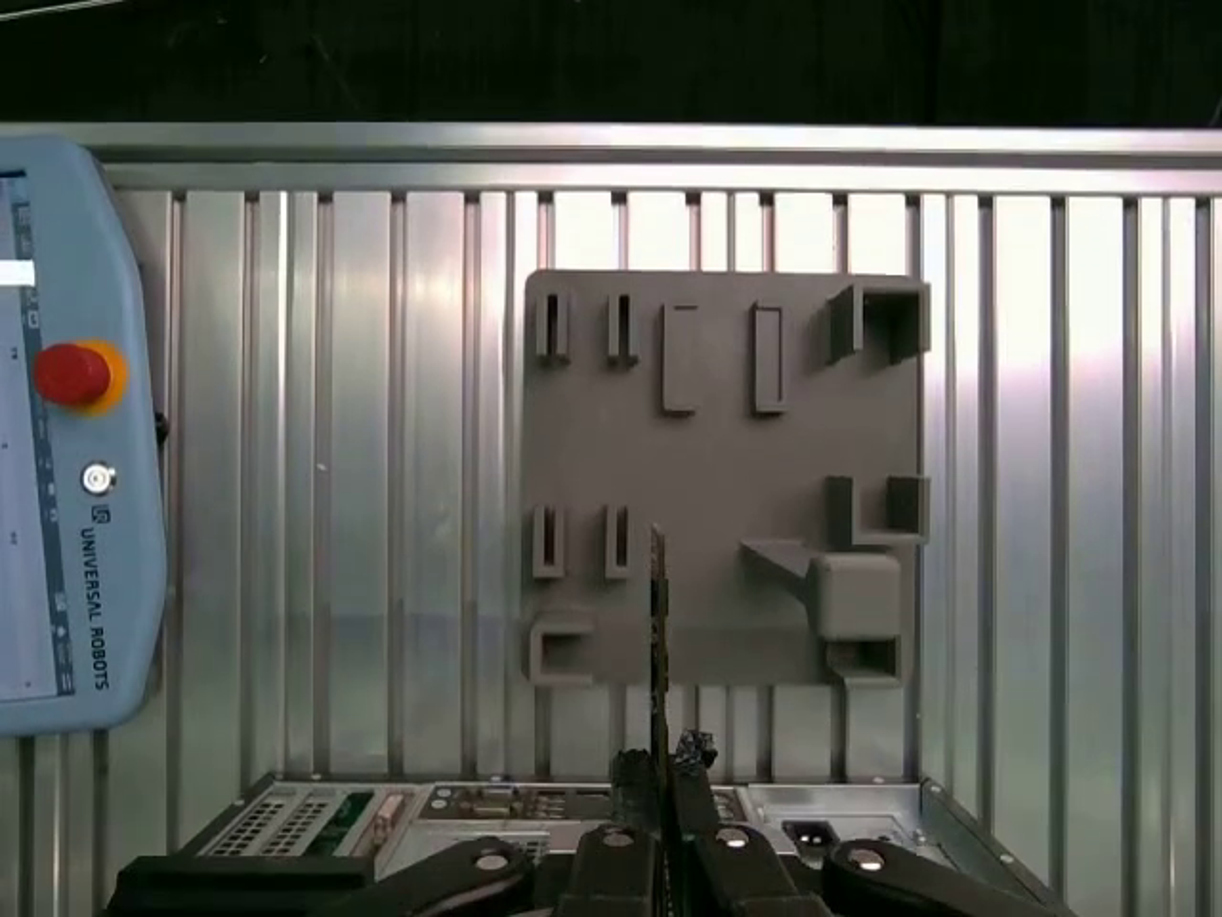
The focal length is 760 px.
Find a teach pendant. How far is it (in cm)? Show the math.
Pixel: (65, 438)
Endpoints: (84, 149), (84, 730)
Apparent size = 730 − 149 = 581 px
True size ≈ 28.6 cm
Distance from the camera = focal length × true size ÷ apparent size = 760 × 28.6 ÷ 581 = 37.4 cm
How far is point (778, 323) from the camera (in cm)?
38.8
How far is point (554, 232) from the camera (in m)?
0.406
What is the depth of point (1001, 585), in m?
0.402
